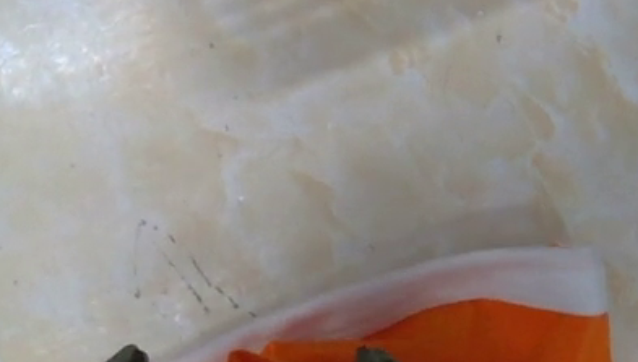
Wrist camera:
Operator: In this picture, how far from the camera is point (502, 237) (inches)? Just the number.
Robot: 8.3
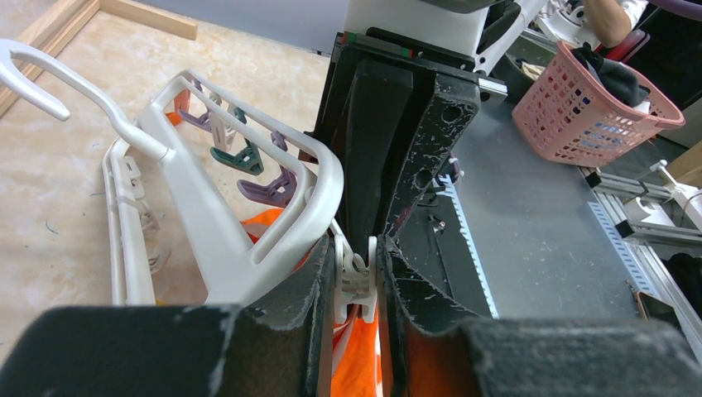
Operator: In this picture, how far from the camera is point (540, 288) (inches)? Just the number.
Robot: 20.5
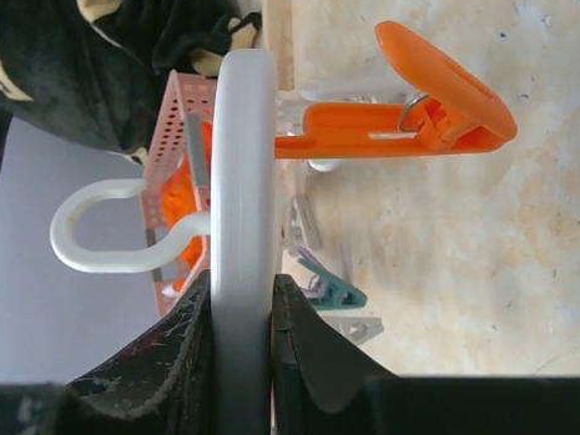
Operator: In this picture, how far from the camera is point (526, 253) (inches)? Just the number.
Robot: 10.5
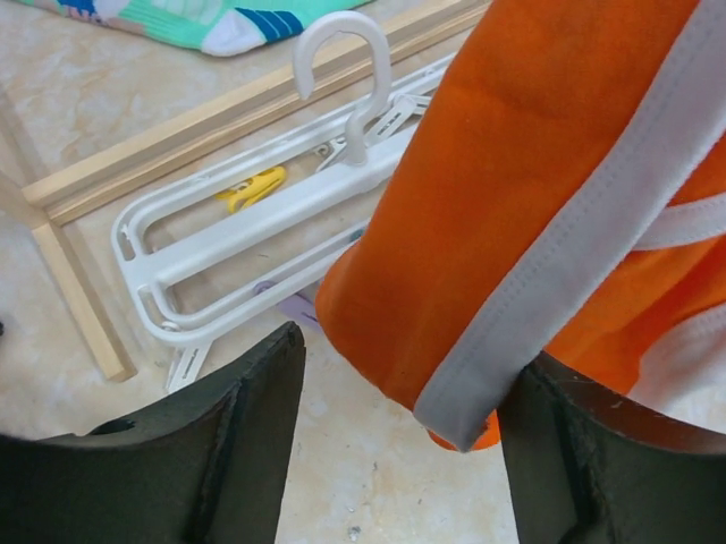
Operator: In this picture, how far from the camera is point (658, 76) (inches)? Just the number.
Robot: 3.3
